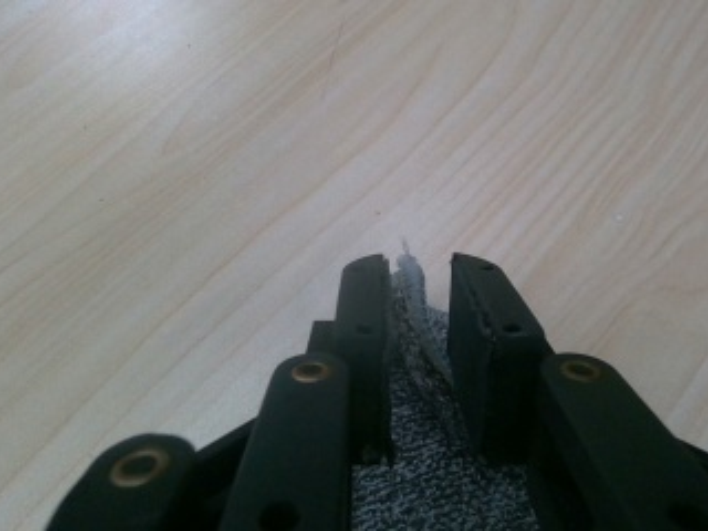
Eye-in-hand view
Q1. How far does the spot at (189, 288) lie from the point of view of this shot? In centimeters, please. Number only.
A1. 16.1

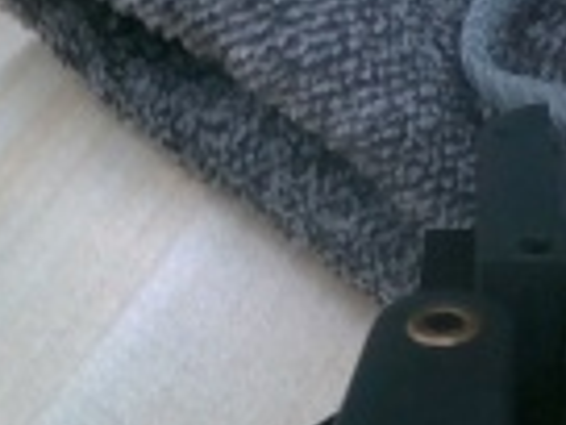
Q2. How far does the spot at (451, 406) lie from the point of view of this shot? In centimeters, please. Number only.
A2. 6.3

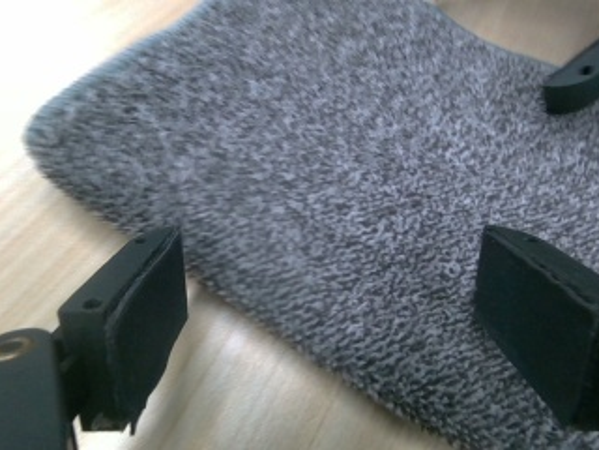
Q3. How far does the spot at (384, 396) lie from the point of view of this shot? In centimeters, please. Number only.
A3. 10.2

